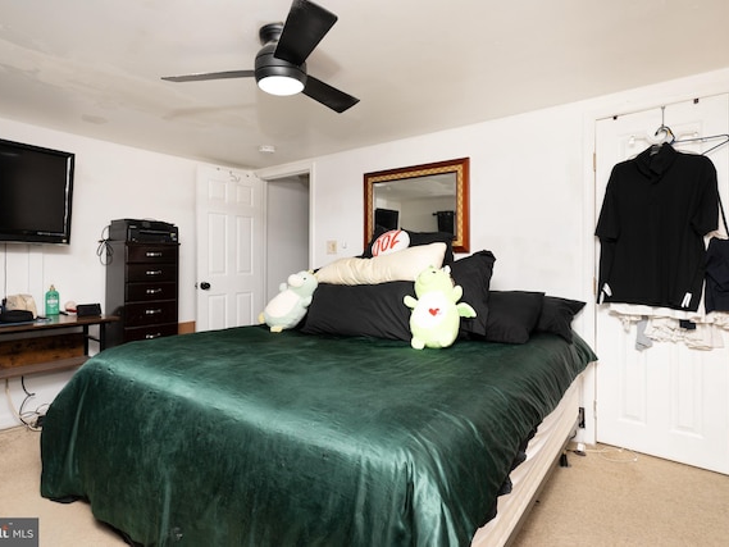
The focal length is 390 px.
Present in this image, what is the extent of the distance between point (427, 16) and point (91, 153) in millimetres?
3141

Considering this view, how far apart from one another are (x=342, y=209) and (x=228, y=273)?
1432mm

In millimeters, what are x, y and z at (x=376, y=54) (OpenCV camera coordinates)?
(60, -1156, 2066)

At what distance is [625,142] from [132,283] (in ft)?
12.5

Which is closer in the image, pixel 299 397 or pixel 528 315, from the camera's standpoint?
pixel 299 397

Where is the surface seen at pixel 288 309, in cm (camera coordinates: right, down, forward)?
(-48, 23, 247)

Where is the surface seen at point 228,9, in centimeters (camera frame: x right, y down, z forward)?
(-59, -114, 169)

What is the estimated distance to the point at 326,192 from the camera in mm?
4007

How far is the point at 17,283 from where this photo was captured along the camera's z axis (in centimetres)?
302

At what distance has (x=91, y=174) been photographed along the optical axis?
11.2 feet

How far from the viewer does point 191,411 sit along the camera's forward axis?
1304 millimetres

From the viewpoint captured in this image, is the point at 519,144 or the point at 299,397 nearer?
the point at 299,397

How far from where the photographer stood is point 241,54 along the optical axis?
207 centimetres

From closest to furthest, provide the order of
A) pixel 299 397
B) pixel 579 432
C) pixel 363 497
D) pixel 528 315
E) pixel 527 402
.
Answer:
1. pixel 363 497
2. pixel 299 397
3. pixel 527 402
4. pixel 528 315
5. pixel 579 432

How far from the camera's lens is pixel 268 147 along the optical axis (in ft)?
12.2

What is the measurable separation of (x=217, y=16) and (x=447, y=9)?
40.1 inches

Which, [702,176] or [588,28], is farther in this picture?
[702,176]

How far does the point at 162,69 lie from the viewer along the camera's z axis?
2219 mm

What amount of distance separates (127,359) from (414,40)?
201 cm

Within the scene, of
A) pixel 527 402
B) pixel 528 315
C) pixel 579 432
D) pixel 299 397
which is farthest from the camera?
pixel 579 432

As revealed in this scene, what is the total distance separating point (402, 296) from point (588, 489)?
4.61 ft

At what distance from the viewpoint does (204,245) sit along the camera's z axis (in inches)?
155

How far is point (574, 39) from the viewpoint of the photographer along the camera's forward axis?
1.95m
